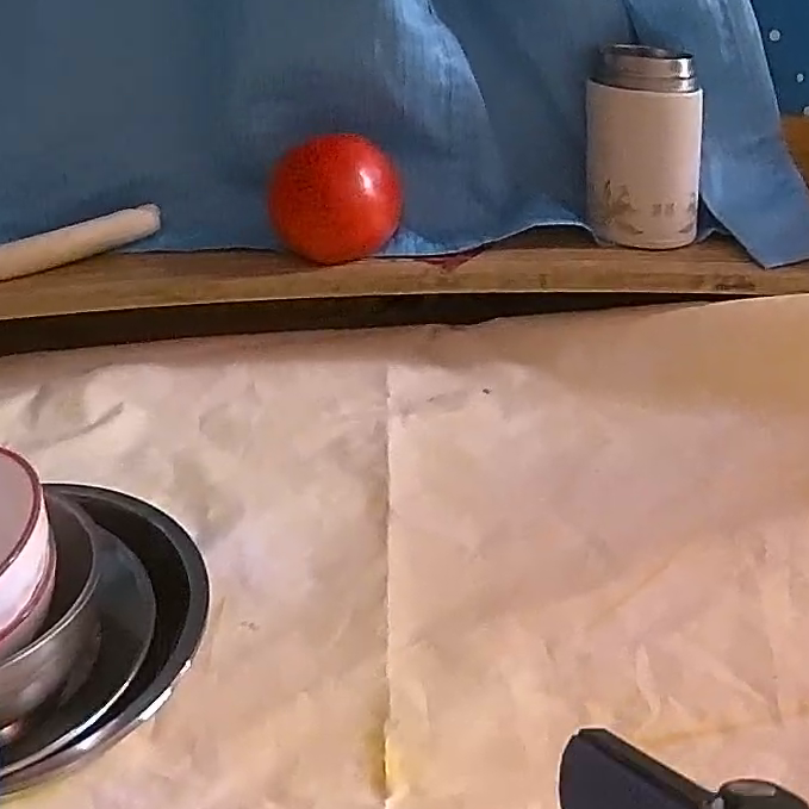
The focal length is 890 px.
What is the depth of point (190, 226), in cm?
50.9
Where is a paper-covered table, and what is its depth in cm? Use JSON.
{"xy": [626, 578], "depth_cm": 32.8}
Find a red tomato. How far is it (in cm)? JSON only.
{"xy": [336, 197], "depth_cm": 42.8}
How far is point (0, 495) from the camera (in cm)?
28.9
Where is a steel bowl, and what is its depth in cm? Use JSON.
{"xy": [18, 661], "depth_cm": 25.3}
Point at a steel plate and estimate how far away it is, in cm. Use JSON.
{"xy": [167, 602], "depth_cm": 30.6}
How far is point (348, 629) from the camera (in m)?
0.322
